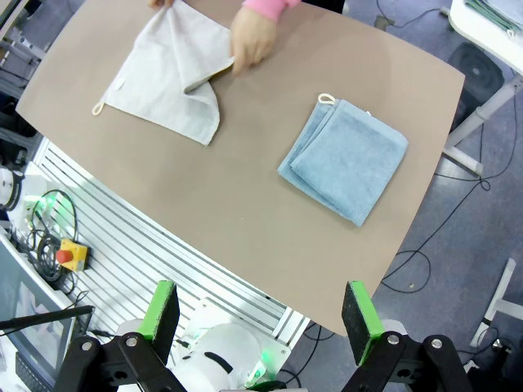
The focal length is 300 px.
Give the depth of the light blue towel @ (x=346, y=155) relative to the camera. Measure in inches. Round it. 20 in.
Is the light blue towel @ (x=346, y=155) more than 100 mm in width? Yes.
